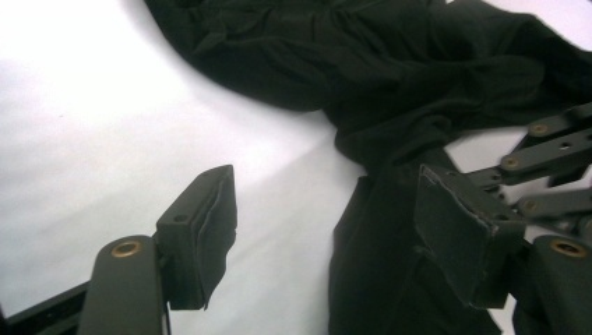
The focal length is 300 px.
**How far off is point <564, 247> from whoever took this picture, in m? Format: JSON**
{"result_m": 0.062}

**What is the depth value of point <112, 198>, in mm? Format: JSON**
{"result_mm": 151}

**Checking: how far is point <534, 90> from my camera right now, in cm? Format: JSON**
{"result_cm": 23.7}

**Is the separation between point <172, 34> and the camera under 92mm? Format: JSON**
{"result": false}

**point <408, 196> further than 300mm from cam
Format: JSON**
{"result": false}

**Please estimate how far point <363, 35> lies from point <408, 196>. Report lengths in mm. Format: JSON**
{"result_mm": 129}

